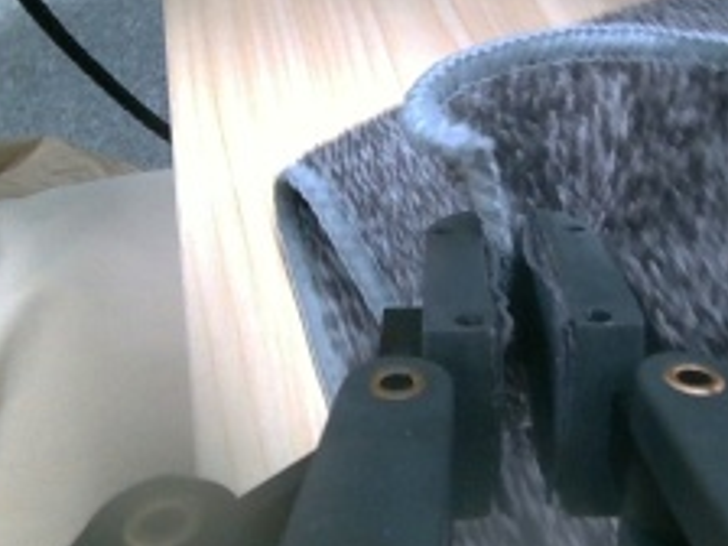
Looking at this photo, what's the depth of the point at (203, 407), in centimetres? Number only.
Answer:
15.5
If I'm looking through this camera, how far away is the point at (121, 73), in centimetres? Number only.
Answer:
129.2
How far into the scene is the point at (294, 203), counting from the camera, in centimetres? Number only.
Answer:
16.4
Please determine how far apart the point at (121, 73) and the point at (294, 203) are. In centimetres, please. Number only.
Answer:
124.8
